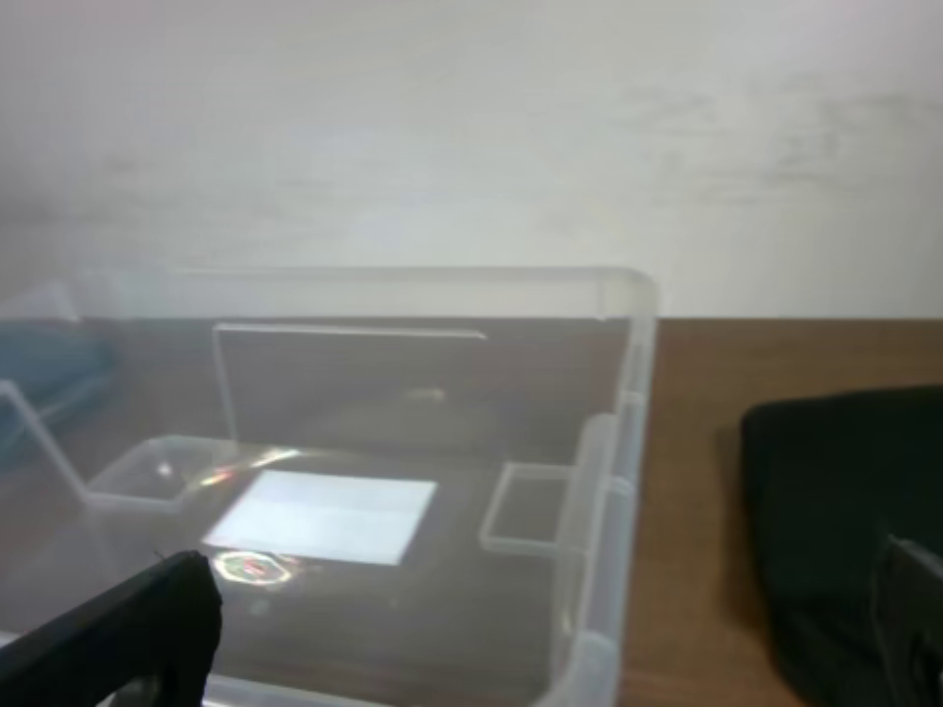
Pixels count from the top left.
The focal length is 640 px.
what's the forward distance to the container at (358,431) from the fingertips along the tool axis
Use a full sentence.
Moving straight along its axis, the tool tip reaches the level of the container after 30.1 cm.

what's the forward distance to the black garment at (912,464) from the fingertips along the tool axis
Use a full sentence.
Moving straight along its axis, the tool tip reaches the level of the black garment after 21.5 cm.

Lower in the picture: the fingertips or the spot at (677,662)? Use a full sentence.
The spot at (677,662) is lower in the picture.

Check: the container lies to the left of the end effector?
yes

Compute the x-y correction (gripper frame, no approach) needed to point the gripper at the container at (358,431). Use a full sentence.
The alignment correction needed for the container at (358,431) in gripper coordinates is 11.3 cm left and 15.9 cm down.

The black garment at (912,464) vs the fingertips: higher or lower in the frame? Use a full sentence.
In the frame, the black garment at (912,464) appears higher than the fingertips.

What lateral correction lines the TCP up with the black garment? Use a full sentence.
The side offset from the fingertips to the black garment works out to 21.0 cm right.

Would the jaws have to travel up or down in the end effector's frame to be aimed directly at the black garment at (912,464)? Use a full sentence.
In the tool frame, the vertical direction toward the black garment at (912,464) is down.

